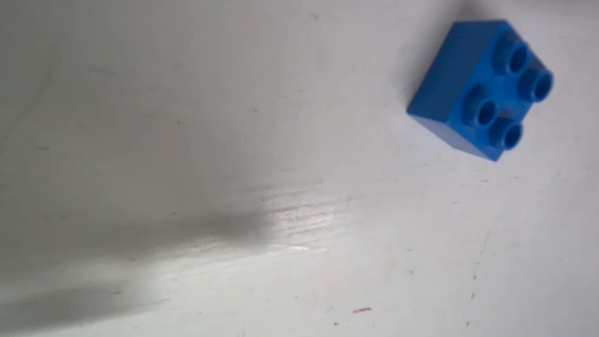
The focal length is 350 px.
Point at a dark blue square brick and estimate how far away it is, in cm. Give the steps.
Pixel: (486, 79)
Opposite edges: (436, 56), (526, 113)
Apparent size = √((526 − 436)² + (113 − 56)²) = 107 px
Physical size ≈ 3.5 cm
Distance from the camera = focal length × physical size ÷ apparent size = 350 × 3.5 ÷ 107 = 11.4 cm
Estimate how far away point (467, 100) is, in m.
0.106
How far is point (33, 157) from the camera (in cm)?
8.8
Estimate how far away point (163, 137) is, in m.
0.096
